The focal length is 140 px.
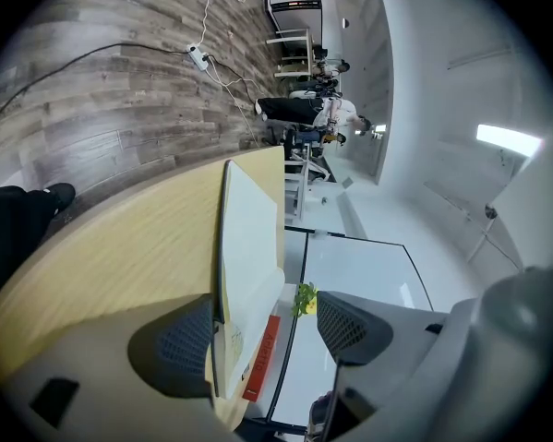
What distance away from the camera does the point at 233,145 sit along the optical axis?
4.491 ft

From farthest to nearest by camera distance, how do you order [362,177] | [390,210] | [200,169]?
[362,177]
[390,210]
[200,169]

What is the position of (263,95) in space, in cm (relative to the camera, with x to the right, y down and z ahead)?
(-18.9, -207.7, 185.5)

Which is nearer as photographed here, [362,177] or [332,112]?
[332,112]

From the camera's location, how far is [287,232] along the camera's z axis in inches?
66.02

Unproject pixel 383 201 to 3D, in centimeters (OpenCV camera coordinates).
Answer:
(196.8, -36.6, 222.6)

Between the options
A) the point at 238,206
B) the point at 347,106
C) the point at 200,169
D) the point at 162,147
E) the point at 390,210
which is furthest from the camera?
the point at 390,210

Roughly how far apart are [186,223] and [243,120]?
73.54 inches

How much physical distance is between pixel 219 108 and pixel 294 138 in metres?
1.468

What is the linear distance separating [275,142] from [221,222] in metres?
2.760

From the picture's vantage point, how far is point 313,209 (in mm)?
2227

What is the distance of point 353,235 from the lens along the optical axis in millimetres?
1673

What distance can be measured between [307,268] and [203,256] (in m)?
0.866

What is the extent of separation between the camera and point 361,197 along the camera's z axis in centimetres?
233.8

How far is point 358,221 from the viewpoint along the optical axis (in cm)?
169.6

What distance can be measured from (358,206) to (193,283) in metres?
2.367

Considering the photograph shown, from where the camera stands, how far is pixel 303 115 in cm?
177.6

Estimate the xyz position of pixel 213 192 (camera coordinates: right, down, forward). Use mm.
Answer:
(-53, -24, 110)

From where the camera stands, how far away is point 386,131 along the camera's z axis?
1977 mm

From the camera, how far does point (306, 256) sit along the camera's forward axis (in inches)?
38.16

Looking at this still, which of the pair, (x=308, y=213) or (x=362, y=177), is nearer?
(x=308, y=213)

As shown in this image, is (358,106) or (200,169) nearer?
(200,169)

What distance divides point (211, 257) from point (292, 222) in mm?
1823
